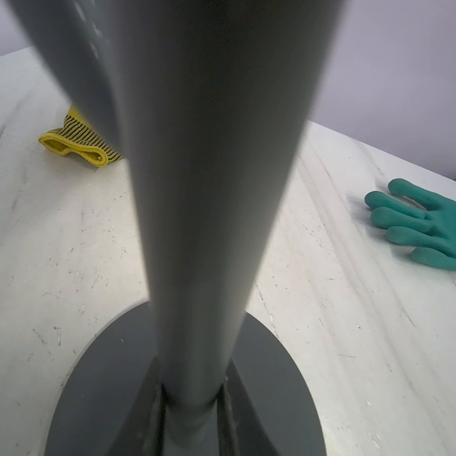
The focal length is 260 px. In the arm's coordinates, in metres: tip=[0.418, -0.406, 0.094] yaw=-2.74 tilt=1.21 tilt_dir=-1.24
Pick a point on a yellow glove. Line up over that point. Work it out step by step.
Yellow glove: pixel (74, 138)
Spot straight below the gripper: (168, 406)
Offset right in the image ≈ -0.105 m
Offset up in the image ≈ 0.190 m
Image right, in the arm's axes = (cos(yaw), sin(yaw)) = (cos(-2.74), sin(-2.74)) = (-0.920, -0.391)
Image up, in the arm's axes = (-sin(yaw), cos(yaw)) = (0.391, -0.920)
Move = offset right * image right + offset up * image up = -0.105 * (-0.920, -0.391) + 0.190 * (0.391, -0.920) = (0.171, -0.134) m
New position = tip + move = (0.418, -0.406) + (0.171, -0.134) = (0.589, -0.540) m
Length of the move = sqrt(0.171^2 + (-0.134)^2) = 0.217 m
Lined up before the move (within 0.02 m)? 0.217 >= 0.02, so no
